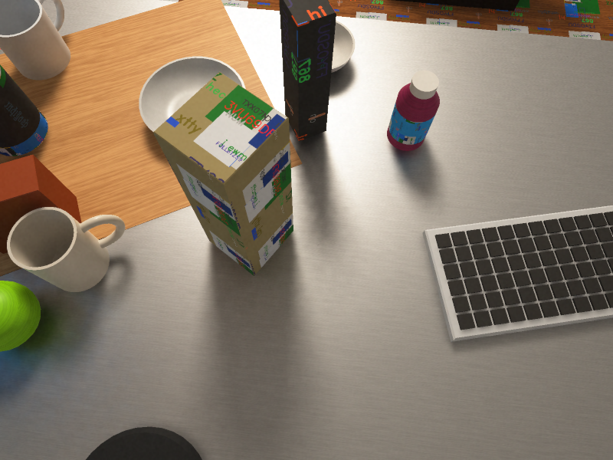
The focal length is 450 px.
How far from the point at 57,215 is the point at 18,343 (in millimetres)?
137

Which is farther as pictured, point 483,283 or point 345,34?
point 345,34

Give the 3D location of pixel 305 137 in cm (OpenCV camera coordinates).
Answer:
(-0.2, -12.1, 59.5)

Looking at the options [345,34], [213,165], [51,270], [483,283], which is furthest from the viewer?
[345,34]

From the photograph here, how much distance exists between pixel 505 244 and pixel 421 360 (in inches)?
6.57

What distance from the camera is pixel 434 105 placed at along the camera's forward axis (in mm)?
524

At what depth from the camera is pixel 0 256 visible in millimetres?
531

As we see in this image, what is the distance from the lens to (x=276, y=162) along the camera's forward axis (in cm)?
37.5

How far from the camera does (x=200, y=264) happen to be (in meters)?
0.531

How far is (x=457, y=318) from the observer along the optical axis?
49.4 centimetres

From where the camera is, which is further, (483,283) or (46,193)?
(483,283)

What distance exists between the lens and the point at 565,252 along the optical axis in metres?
0.523

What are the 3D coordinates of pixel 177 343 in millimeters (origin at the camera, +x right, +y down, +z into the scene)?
(-141, 124, 496)

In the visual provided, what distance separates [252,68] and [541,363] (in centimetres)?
52.1

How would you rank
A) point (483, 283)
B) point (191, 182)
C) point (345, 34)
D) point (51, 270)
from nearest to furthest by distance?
1. point (191, 182)
2. point (51, 270)
3. point (483, 283)
4. point (345, 34)

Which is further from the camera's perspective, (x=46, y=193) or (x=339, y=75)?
(x=339, y=75)

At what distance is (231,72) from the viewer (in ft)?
1.991

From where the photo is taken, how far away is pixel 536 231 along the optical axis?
533 mm

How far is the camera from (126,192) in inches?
22.24

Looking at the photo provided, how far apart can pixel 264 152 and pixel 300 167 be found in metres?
0.241

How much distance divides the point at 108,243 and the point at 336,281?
0.864 ft

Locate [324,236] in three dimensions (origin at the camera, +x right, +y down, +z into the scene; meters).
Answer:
(0.022, 0.008, 0.546)

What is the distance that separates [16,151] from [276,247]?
1.158 feet
